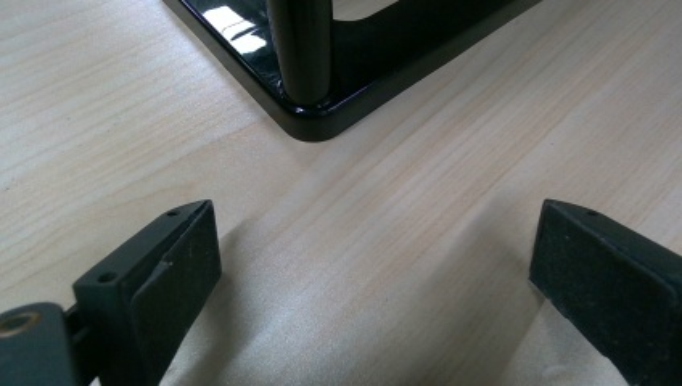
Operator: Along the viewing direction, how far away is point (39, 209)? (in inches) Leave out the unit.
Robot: 4.2
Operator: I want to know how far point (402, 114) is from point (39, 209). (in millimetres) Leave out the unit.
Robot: 121
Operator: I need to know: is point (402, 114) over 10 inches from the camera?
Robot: no
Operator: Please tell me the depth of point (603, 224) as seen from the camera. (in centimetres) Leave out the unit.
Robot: 7.2
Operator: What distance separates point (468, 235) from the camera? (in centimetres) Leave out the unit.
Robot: 10.5
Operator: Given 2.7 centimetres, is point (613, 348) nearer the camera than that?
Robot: no
